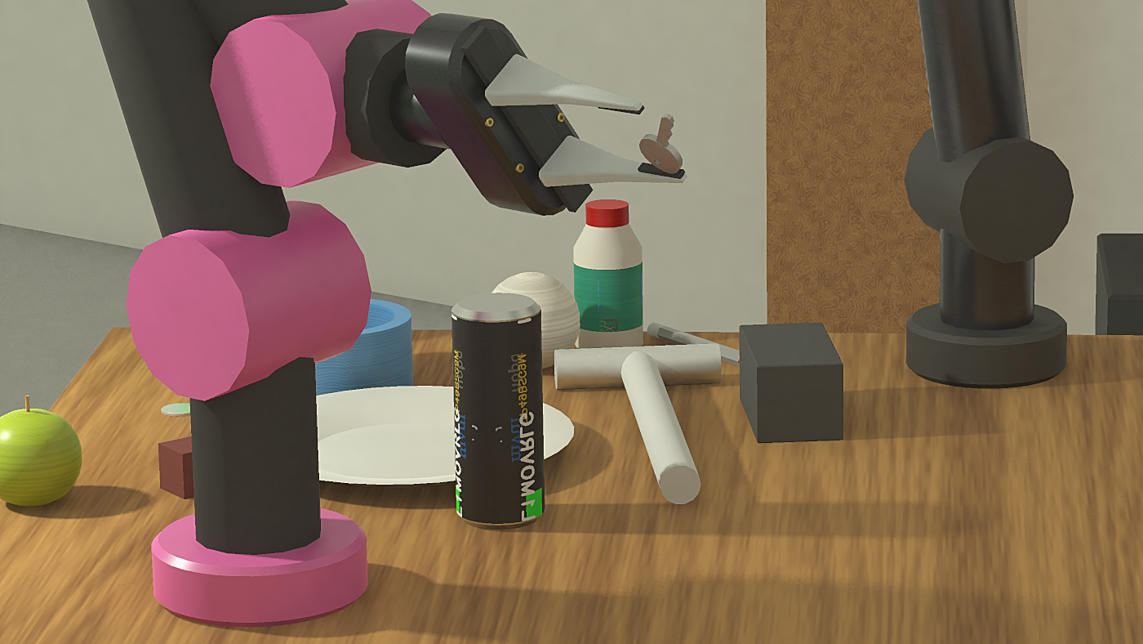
[request] How far into the scene is the key @ (660, 147), counting from the camera?
[reply] From the viewpoint of this photo, the key @ (660, 147) is 194 cm away.
[request] Looking from the camera, how much further away is the bottle @ (608, 278) than the can @ (498, 410)?
[reply] The bottle @ (608, 278) is more remote from the camera than the can @ (498, 410) by 38 cm.
[request] Which one is deeper in the image, pixel (243, 610) or the coin @ (176, 409)?
[reply] Comparing the coin @ (176, 409) with pixel (243, 610), the object at greater depth is the coin @ (176, 409).
[request] Checking: how far is pixel (1072, 428) from my camera right now?
[reply] Relative to the camera, pixel (1072, 428) sits at a depth of 247 cm.
[request] Which would the camera see as farther away: pixel (618, 500) or pixel (900, 321)?
[reply] Of pixel (618, 500) and pixel (900, 321), the more remote from the camera is pixel (900, 321).
[request] Estimate the camera's range to pixel (149, 92).
[reply] Relative to the camera, pixel (149, 92) sits at a depth of 211 cm.
